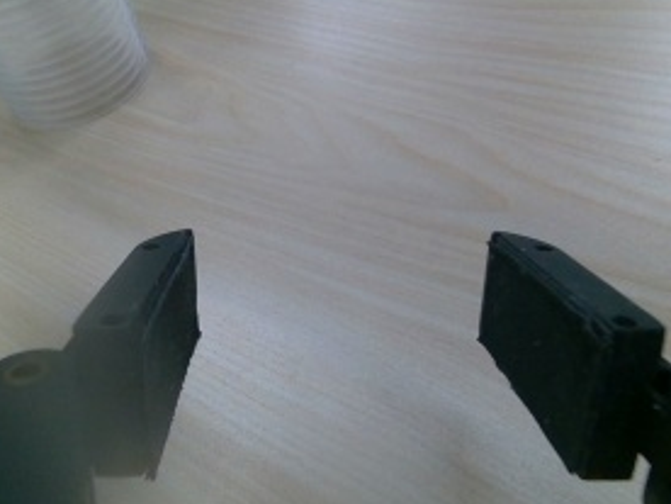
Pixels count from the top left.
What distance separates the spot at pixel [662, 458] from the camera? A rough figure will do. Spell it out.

seventy-two millimetres

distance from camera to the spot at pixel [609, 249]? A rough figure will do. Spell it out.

one hundred sixty-four millimetres

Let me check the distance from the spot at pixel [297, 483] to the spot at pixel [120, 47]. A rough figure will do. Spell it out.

one hundred eighty-three millimetres

